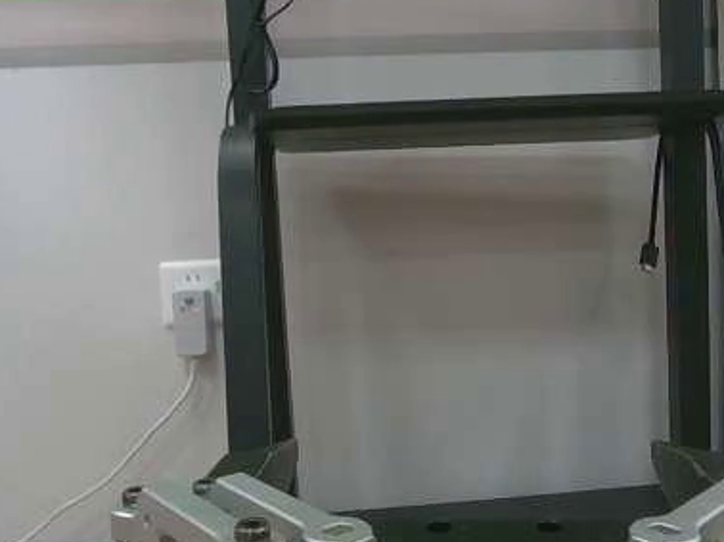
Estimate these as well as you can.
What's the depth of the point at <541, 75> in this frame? About 101.9 cm.
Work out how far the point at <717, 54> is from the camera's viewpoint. Its depth is about 99.8 cm.
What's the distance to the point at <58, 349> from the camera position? 102.5 cm or so.
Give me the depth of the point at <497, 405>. The camera is 105.5 cm from the point at <497, 405>.
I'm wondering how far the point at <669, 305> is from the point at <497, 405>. Looks like 27.9 cm.
